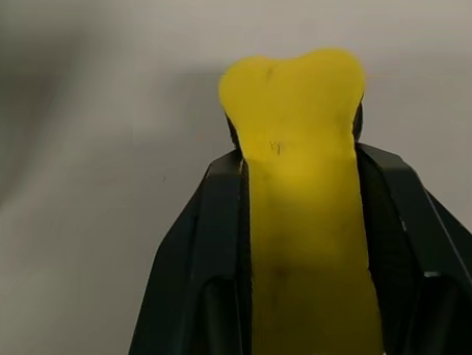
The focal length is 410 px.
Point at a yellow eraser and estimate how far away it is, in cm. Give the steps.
Position in the image: (302, 187)
Endpoints: (290, 58), (309, 354)
Size in the image = √((309 − 290)² + (354 − 58)²) = 297 px
Actual size ≈ 6.2 cm
Distance = focal length × actual size ÷ size in the image = 410 × 6.2 ÷ 297 = 8.6 cm
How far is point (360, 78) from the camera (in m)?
0.095
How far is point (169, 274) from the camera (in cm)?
6.3
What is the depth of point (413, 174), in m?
0.079
